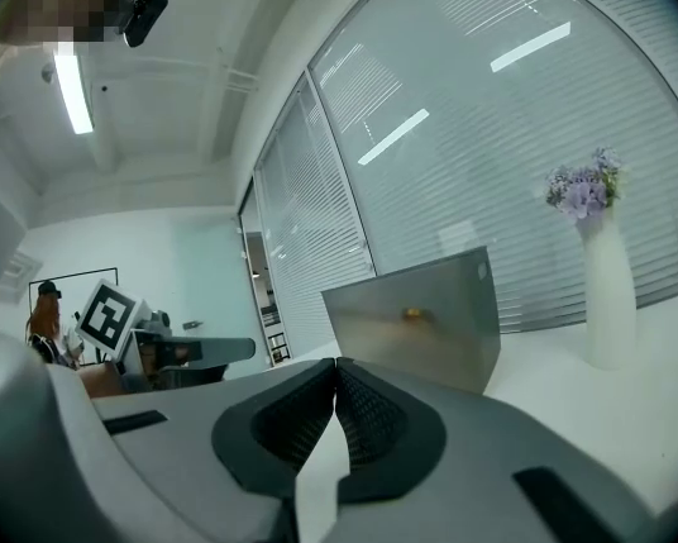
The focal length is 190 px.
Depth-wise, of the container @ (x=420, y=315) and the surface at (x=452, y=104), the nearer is the container @ (x=420, y=315).
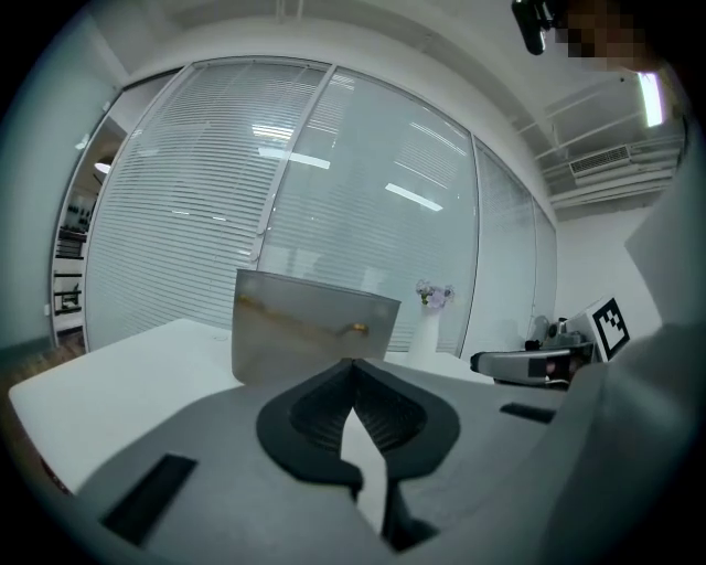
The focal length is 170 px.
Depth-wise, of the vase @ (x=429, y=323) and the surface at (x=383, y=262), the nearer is the vase @ (x=429, y=323).
